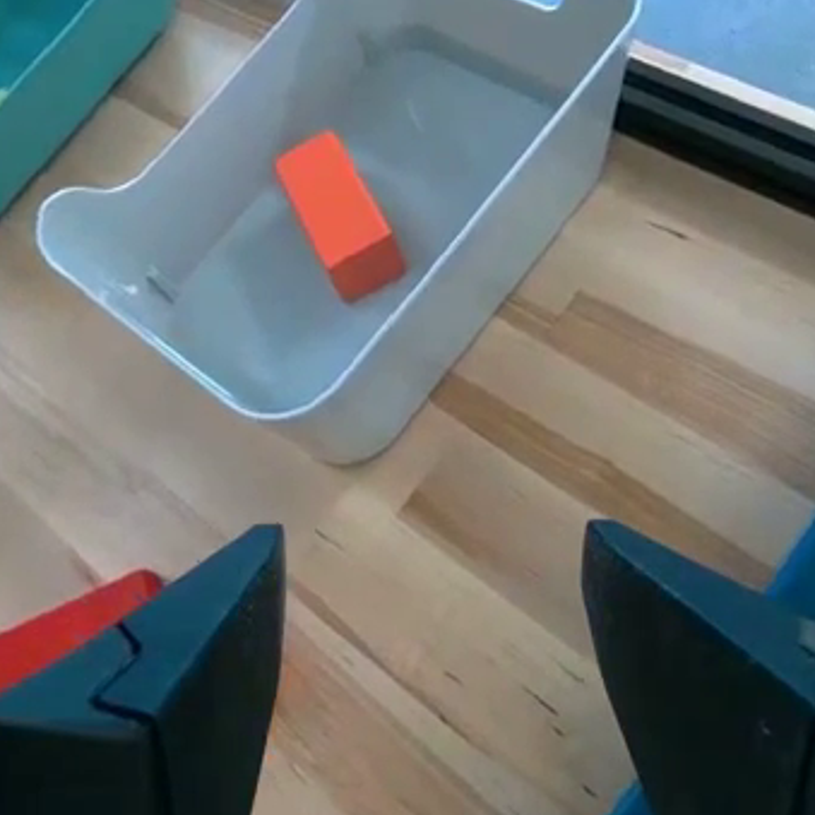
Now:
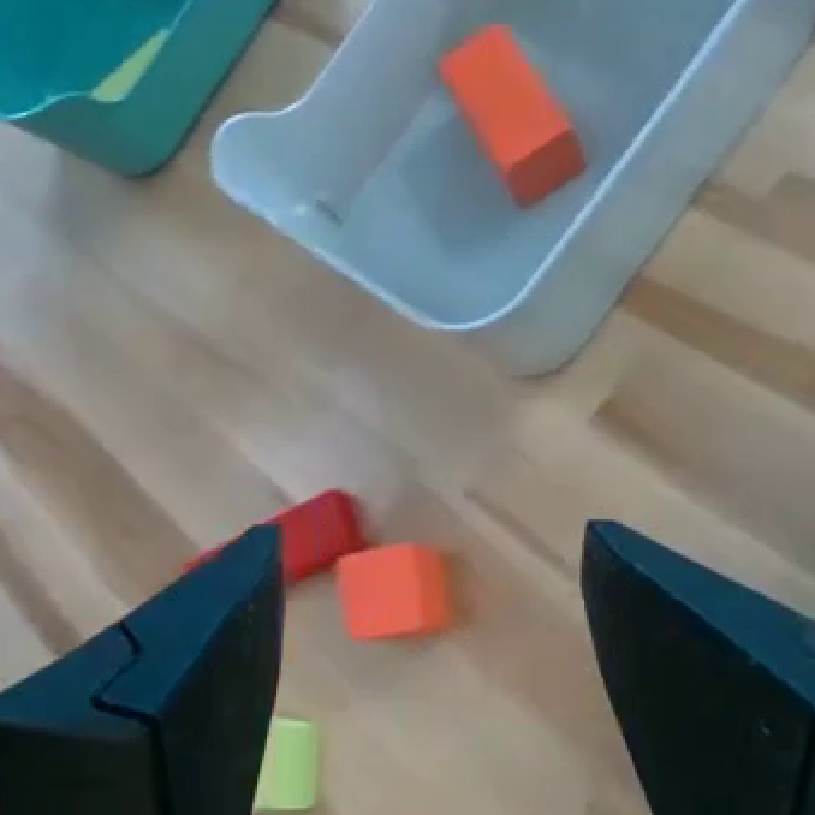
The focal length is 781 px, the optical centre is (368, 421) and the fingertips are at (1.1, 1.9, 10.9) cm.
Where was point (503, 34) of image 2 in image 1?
[335, 140]
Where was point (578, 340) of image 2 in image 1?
[391, 431]
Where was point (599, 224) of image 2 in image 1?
[412, 324]
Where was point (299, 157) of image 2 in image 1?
[129, 236]
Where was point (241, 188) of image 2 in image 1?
[66, 262]
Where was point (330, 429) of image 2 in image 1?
[145, 507]
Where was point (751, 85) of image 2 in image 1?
[549, 213]
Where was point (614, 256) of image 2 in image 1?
[426, 354]
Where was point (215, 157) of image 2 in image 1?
[41, 228]
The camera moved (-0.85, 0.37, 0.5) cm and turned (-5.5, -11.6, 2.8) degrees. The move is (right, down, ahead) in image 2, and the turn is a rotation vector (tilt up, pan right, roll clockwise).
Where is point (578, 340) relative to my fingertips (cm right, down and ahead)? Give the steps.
Match in image 1: (391, 431)
Lens distortion: small
Without the rotation = (391, 431) rotated by (5.5, 11.6, -2.8) degrees = (551, 350)
Parallax in x = 551 - 578 = -27 px
Pixels from centre = 551 - 368 = 183 px
Depth = (focal length × move right - pixels from centre × move ahead) / parallax = (781 × (-0.85) - 183 × 0.5) / (-27) = (-663.85 - 91.5) / (-27) = -755.35 / (-27) = 28.0 cm
Right of the camera = (x - centre x) × depth / focal length = (578 - 368) × 28.0 / 781 = 7.5 cm
Down from the camera = (y - centre y) × depth / focal length = (340 - 421) × 28.0 / 781 = -2.9 cm
Offset = (right, down, depth) - fingertips = (7.5, -2.9, 28.0) - (1.1, 1.9, 10.9) = (6.4, -4.8, 17.1) cm
Between the fingers? no
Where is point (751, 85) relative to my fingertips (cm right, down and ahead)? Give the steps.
Match in image 1: (549, 213)
Lens distortion: small, but the shift is too small to rely on once the turn is undone
Estimated depth ≈ 25.6 cm
Right of the camera ≈ 12.7 cm
Down from the camera ≈ -11.1 cm
Offset = (right, down, depth) - fingertips = (12.7, -11.1, 25.6) - (1.1, 1.9, 10.9) = (11.6, -13.0, 14.7) cm
Between the fingers? no
